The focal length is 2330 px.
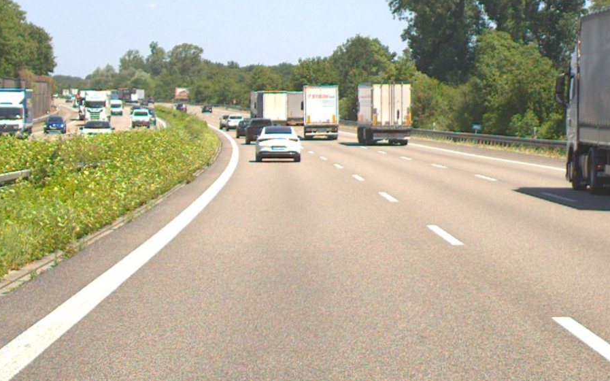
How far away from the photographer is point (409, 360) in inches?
612

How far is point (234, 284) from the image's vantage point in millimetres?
22927

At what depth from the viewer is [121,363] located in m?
15.2

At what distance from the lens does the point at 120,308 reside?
64.6ft

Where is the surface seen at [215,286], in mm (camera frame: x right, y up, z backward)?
(-860, -922, -22544)

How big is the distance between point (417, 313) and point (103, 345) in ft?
12.6

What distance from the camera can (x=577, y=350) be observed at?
16240 mm

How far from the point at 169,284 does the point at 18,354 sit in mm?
7129

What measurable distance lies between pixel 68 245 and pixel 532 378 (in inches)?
549

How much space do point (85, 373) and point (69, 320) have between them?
4069 millimetres

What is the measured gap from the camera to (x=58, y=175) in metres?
37.2

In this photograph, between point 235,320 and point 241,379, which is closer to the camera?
point 241,379

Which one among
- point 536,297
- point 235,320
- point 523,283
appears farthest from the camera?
point 523,283

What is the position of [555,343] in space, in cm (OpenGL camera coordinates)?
(180, -109, -1670)

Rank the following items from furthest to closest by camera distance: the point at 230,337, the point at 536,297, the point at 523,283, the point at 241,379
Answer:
the point at 523,283, the point at 536,297, the point at 230,337, the point at 241,379

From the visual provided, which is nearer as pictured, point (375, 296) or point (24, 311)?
point (24, 311)

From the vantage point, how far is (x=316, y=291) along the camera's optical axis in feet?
71.7

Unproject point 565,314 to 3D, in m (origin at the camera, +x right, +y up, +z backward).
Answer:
(2.16, -1.02, -19.33)

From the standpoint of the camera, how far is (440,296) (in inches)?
842

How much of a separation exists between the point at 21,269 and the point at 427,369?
8891mm

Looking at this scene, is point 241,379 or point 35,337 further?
point 35,337

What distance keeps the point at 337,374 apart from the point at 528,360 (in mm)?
1539

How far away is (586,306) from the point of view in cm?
2017
